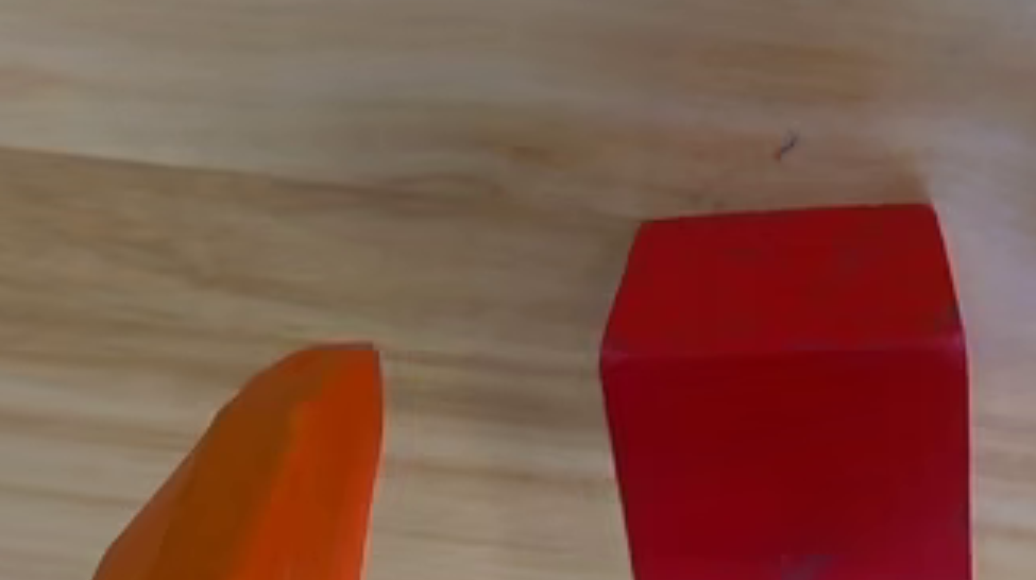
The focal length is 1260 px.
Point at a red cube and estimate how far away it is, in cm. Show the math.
Location: (788, 419)
Edges: (609, 430), (969, 416)
Apparent size = √((969 − 609)² + (430 − 416)²) = 360 px
Physical size ≈ 3.8 cm
Depth = focal length × physical size ÷ apparent size = 1260 × 3.8 ÷ 360 = 13.3 cm
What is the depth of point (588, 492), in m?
0.194
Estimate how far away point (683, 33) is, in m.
0.161
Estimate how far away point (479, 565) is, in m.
0.202
